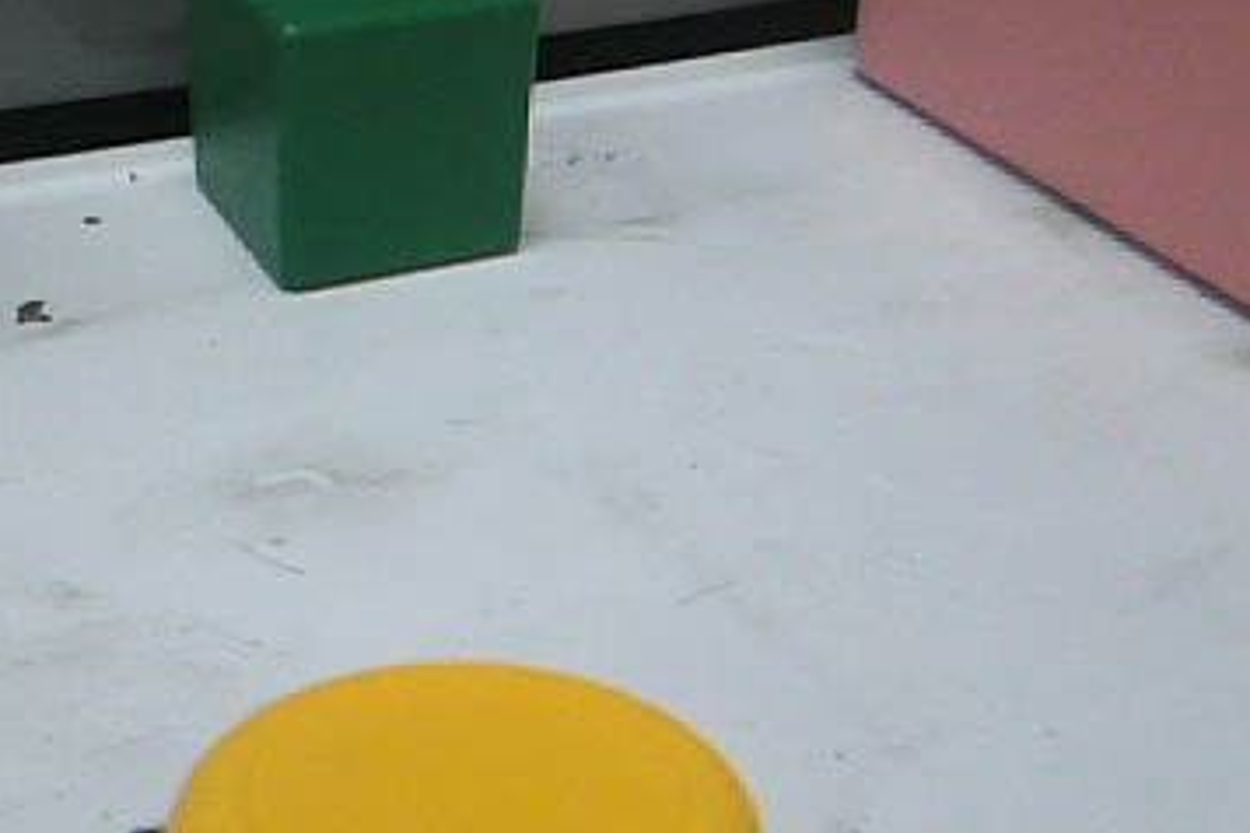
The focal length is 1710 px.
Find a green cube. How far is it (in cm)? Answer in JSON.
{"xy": [358, 36], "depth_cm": 28.6}
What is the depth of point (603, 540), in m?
0.259
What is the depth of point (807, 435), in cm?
28.6
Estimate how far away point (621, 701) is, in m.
0.120
